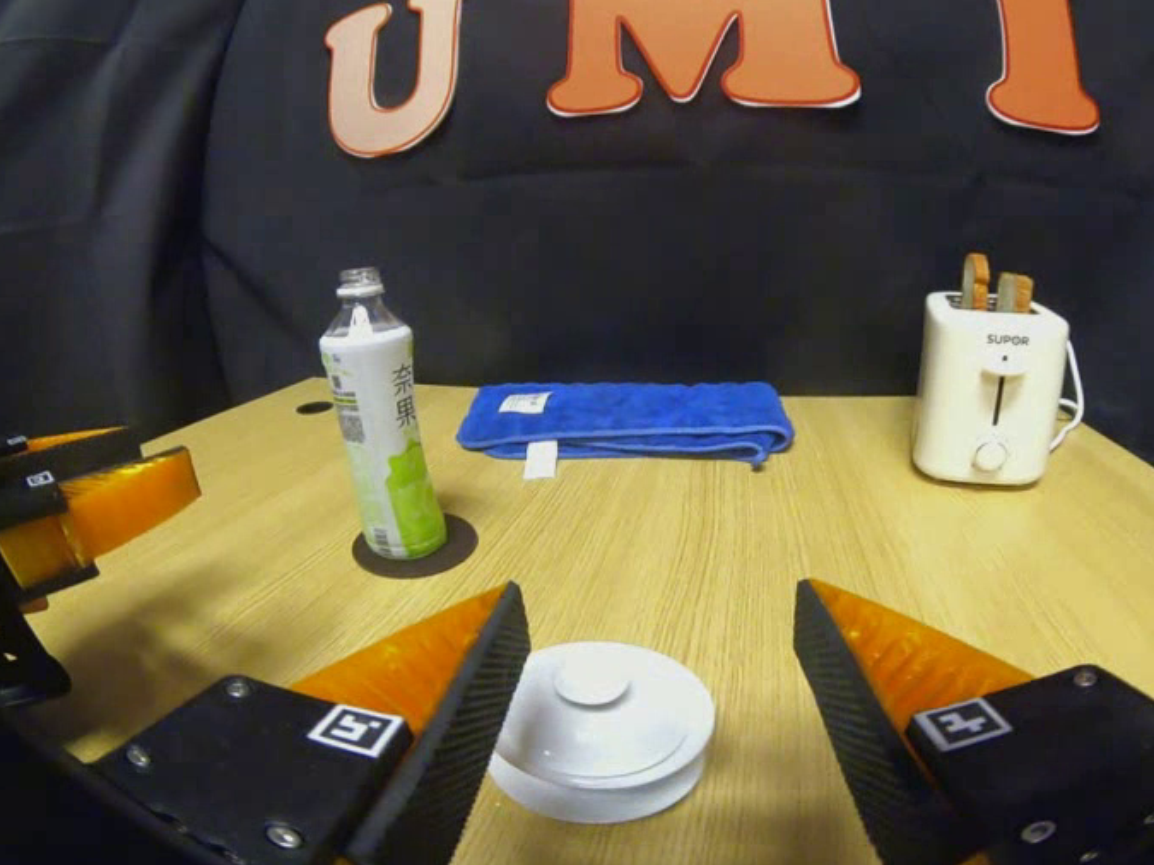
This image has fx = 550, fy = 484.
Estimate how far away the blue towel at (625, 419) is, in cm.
60.4
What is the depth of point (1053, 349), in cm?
35.7
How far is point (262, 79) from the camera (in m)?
0.727
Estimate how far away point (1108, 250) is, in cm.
50.6
